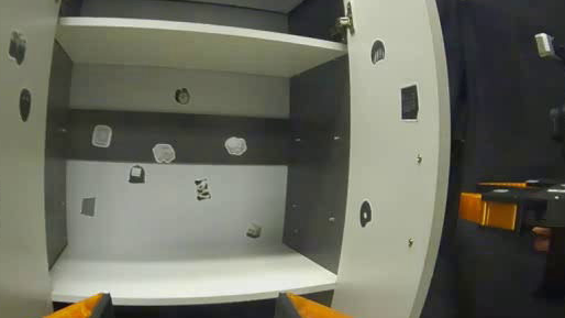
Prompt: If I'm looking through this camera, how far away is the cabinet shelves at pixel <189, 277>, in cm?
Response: The cabinet shelves at pixel <189, 277> sits about 54.0cm away.

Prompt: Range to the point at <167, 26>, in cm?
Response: Approximately 45.7cm.

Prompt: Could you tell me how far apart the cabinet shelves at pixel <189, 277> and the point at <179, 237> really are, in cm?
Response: About 19.4cm apart.

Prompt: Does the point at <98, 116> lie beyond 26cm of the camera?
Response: Yes

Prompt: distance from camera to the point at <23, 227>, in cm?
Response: It's roughly 29.1cm from the lens.

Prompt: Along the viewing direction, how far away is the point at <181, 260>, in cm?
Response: About 61.9cm.

